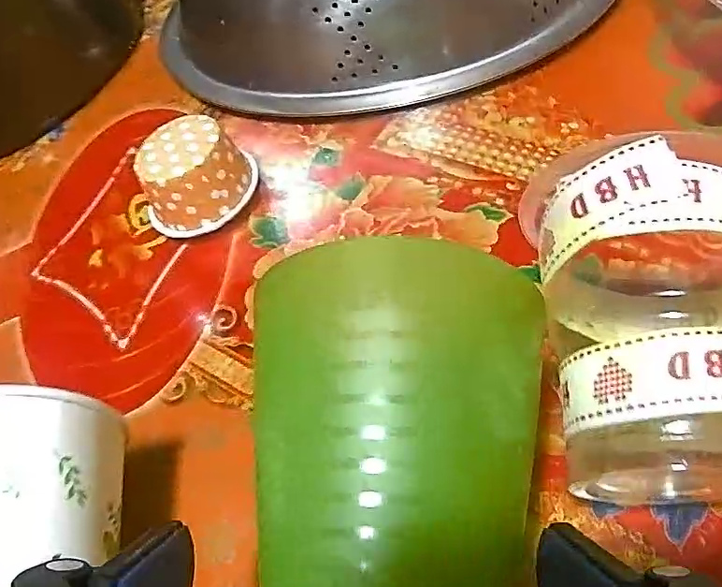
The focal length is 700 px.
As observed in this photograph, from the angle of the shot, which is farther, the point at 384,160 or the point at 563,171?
the point at 384,160

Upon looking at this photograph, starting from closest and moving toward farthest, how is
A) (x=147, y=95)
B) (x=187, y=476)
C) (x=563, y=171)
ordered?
(x=563, y=171) < (x=187, y=476) < (x=147, y=95)

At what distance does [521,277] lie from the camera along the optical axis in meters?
0.162

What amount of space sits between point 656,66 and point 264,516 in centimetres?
24.8

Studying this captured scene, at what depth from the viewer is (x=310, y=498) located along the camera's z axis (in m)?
0.143

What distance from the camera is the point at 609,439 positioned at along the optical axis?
0.486ft

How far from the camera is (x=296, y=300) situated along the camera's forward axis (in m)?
0.159

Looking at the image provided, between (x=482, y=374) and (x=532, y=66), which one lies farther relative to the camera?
(x=532, y=66)

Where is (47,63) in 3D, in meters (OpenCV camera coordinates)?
(-0.175, -0.133, 0.349)

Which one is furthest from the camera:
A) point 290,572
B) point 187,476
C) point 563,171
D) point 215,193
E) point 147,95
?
point 147,95

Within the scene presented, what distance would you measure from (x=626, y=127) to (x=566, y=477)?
0.481 ft

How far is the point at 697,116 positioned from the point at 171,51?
27.3cm

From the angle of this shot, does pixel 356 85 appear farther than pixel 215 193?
Yes

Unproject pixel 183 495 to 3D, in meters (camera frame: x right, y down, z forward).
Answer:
(-0.058, 0.065, 0.215)

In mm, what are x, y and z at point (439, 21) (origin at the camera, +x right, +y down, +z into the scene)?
(33, -120, 287)

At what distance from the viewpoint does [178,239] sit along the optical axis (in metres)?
0.282

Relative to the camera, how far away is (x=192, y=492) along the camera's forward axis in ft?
0.708

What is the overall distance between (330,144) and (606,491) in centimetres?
18.4

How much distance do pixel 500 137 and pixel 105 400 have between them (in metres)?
0.184

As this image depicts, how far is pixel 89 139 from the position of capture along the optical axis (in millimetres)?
347

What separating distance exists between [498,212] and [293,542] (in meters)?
0.149

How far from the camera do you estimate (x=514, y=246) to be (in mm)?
239

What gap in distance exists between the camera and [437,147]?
275mm
